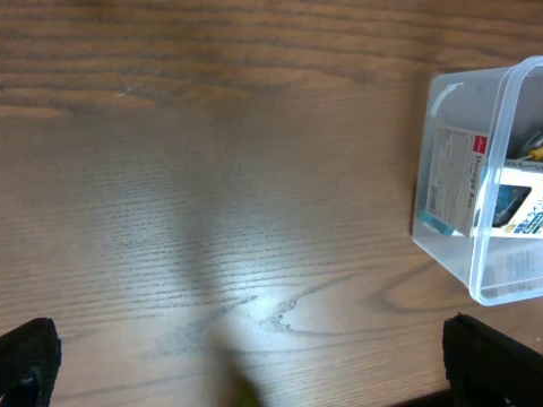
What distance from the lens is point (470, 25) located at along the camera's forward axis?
1.049 ft

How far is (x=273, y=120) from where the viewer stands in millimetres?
301

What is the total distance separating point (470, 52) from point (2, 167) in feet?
1.29

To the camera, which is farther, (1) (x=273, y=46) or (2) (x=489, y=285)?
(2) (x=489, y=285)

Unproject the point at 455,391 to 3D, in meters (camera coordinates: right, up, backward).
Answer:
(0.042, -0.043, -0.083)

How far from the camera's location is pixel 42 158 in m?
0.27

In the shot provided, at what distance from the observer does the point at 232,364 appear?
0.37 metres

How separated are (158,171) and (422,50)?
0.24 meters

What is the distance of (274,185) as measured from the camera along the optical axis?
319mm

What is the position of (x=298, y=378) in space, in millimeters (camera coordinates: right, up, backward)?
(28, -188, -394)

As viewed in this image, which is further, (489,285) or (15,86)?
(489,285)

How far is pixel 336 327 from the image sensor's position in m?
0.39

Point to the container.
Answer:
(490,270)

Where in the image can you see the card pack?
(535, 201)

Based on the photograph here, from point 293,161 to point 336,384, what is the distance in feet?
0.87

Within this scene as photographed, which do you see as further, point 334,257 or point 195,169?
point 334,257

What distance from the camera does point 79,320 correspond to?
311 millimetres

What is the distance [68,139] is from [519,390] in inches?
11.42

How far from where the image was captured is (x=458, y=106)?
0.30m
